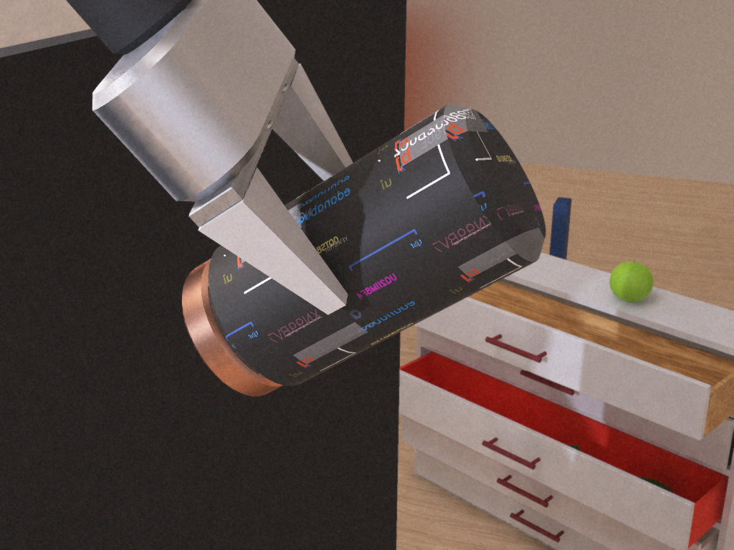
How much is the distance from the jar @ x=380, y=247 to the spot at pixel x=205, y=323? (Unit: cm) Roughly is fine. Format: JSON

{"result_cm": 9}

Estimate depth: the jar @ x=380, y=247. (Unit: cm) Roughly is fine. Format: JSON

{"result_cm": 36}

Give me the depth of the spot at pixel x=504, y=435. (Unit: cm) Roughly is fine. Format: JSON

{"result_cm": 195}

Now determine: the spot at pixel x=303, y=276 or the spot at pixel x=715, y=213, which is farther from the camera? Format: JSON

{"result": "spot at pixel x=715, y=213"}

